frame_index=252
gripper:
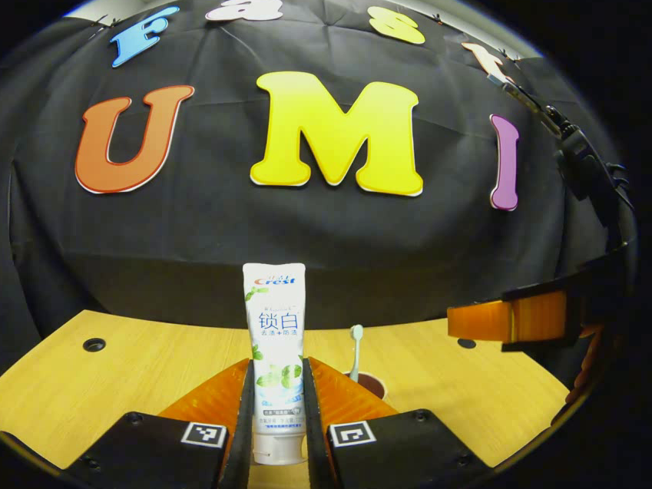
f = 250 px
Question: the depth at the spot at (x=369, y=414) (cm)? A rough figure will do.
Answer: 7 cm.

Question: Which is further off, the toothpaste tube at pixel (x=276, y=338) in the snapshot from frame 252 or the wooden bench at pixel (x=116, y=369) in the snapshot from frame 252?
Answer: The wooden bench.

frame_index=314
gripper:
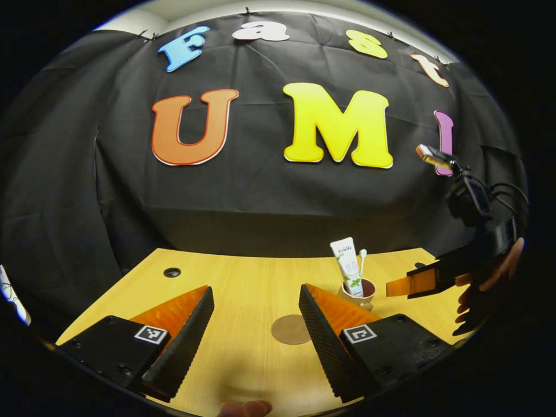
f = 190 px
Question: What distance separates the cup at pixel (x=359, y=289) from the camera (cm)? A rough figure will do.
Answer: 29 cm.

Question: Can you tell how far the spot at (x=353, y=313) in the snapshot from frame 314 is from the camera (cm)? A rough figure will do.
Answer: 9 cm.

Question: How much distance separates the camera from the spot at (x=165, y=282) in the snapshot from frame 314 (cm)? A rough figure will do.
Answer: 35 cm.

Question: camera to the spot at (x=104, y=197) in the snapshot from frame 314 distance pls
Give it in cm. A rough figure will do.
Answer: 40 cm.

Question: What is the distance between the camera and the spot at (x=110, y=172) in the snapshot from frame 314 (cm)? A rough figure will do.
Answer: 40 cm.

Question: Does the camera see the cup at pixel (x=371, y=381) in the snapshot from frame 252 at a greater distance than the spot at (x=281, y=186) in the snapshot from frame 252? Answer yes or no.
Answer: No.

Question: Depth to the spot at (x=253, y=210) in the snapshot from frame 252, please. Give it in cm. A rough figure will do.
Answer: 42 cm.

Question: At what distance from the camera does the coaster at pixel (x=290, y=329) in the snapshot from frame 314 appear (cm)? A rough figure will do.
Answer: 27 cm.

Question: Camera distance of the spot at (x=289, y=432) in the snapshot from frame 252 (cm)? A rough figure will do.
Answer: 9 cm.

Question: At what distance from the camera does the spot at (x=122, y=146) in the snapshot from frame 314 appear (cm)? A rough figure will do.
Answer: 40 cm.

